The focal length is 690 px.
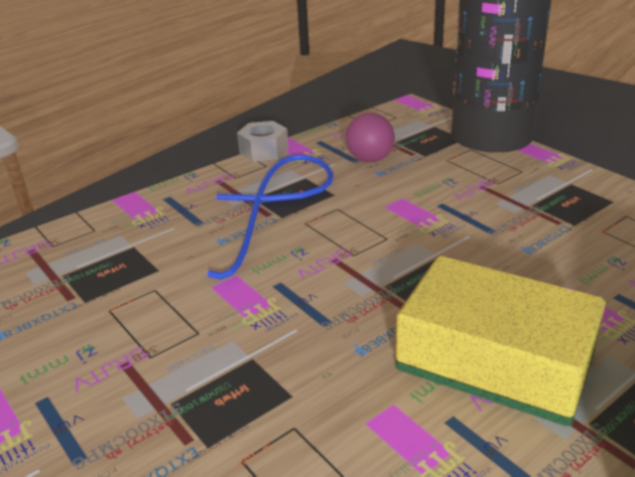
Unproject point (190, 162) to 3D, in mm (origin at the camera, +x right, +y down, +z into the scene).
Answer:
(-114, -68, 622)

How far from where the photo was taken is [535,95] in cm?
59.1

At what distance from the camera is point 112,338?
42.3 cm

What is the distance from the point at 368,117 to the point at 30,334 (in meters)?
0.309

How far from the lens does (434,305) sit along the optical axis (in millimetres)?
369

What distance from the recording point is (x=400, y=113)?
2.259 ft

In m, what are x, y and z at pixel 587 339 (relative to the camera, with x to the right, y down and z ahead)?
(0.137, 0.051, 0.340)

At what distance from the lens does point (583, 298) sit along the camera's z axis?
36.7 cm

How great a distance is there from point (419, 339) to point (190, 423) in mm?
128

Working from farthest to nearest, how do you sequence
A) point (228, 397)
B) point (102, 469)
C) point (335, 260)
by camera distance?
point (335, 260) → point (228, 397) → point (102, 469)

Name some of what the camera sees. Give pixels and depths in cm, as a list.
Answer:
- nut [263,141]: 60.3 cm
- sponge [500,338]: 34.4 cm
- ball [370,137]: 57.3 cm

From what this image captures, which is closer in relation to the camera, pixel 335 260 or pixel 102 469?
pixel 102 469

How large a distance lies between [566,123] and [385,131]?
20.3 centimetres

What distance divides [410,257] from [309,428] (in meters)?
0.164

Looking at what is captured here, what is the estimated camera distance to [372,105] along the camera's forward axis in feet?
2.343

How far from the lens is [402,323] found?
1.197ft

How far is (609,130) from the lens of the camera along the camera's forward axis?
0.640m

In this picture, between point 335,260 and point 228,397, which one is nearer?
point 228,397
